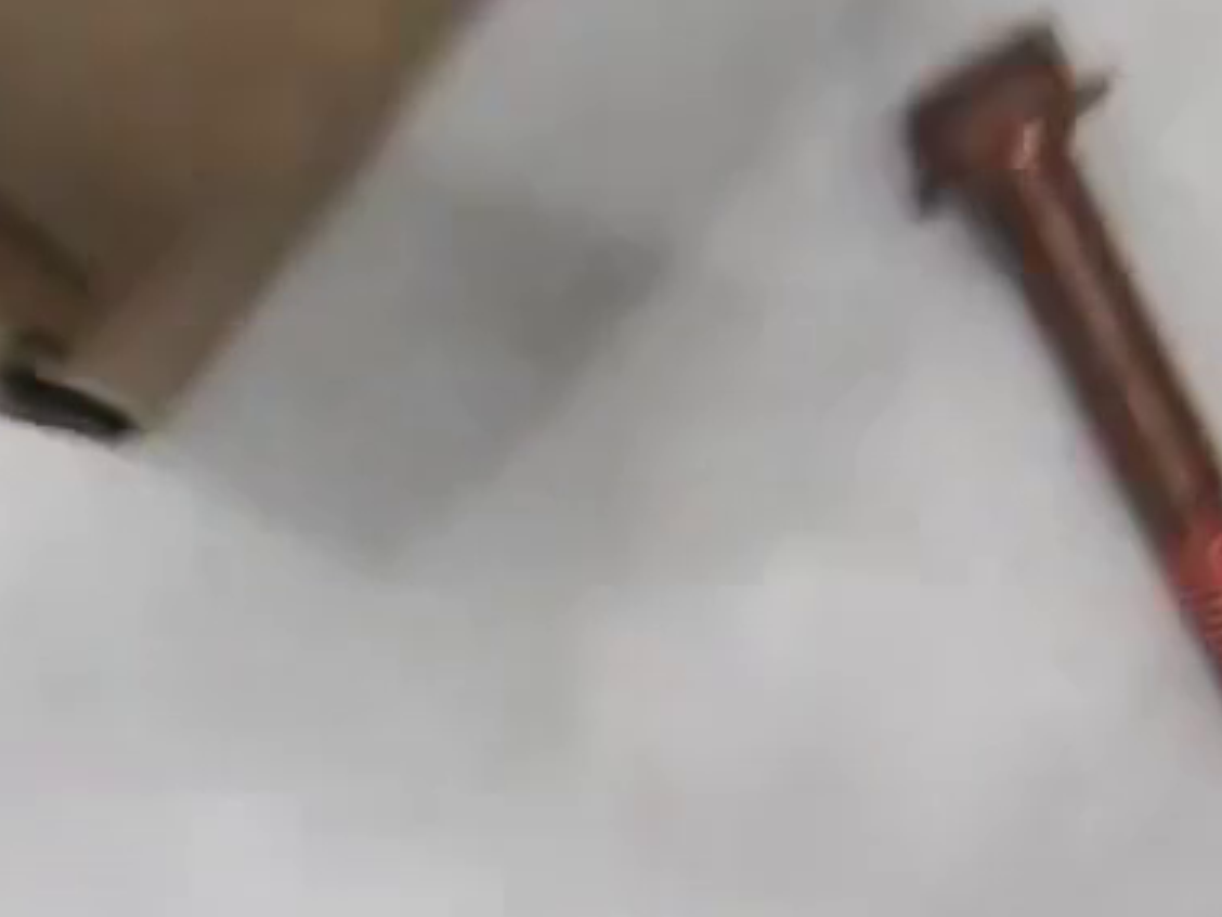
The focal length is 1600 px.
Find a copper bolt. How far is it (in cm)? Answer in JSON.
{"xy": [992, 125], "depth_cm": 15.9}
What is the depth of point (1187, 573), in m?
0.17
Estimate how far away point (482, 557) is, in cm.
17.9
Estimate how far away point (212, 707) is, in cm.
18.0
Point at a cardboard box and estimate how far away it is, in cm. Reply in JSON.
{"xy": [56, 164], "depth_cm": 16.8}
